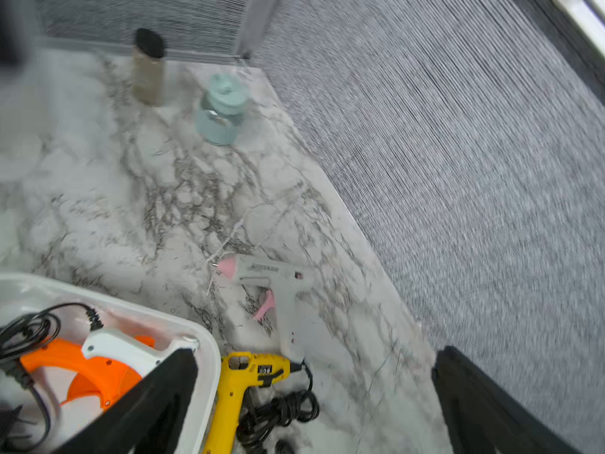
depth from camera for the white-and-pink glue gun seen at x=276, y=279 0.410 m
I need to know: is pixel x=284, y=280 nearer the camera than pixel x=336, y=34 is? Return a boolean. true
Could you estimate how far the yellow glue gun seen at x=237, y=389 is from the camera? 0.338 m
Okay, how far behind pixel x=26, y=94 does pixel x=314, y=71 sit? 0.231 m
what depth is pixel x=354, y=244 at 0.587 m
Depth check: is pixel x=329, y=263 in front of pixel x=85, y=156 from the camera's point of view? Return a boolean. false
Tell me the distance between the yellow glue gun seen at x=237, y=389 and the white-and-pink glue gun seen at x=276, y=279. 0.144 m
